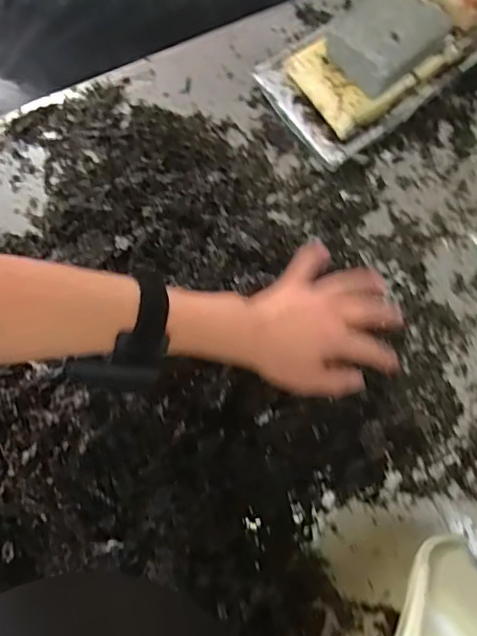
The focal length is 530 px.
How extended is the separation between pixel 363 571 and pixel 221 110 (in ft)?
1.656

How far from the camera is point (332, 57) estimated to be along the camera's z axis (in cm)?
57.4

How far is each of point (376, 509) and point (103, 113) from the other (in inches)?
20.21

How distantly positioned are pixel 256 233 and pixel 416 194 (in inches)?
7.54

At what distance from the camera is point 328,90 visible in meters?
0.571

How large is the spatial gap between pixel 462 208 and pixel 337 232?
14.3cm

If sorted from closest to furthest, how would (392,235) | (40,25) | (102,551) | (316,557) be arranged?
1. (102,551)
2. (316,557)
3. (392,235)
4. (40,25)

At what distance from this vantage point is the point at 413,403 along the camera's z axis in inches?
20.59

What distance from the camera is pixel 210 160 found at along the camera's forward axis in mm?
591

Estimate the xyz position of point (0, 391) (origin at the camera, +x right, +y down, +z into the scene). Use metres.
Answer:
(-0.219, 0.067, 0.501)

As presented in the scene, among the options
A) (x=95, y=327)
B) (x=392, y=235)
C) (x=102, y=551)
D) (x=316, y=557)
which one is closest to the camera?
(x=95, y=327)

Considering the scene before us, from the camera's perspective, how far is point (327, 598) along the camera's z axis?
1.600 ft

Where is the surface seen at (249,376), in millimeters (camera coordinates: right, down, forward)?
(10, 50, 472)

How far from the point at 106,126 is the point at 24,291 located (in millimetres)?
358

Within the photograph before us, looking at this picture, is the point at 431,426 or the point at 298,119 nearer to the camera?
the point at 431,426

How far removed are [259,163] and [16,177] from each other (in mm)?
273

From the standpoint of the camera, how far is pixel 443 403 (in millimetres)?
525

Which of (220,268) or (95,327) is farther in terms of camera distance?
(220,268)

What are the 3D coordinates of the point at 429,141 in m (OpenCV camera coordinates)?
(0.218, -0.203, 0.594)

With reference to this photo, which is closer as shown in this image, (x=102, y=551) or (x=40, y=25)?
(x=102, y=551)

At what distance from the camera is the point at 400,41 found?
0.536m

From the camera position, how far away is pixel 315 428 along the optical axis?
49.0 cm

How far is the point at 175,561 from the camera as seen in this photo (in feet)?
1.478
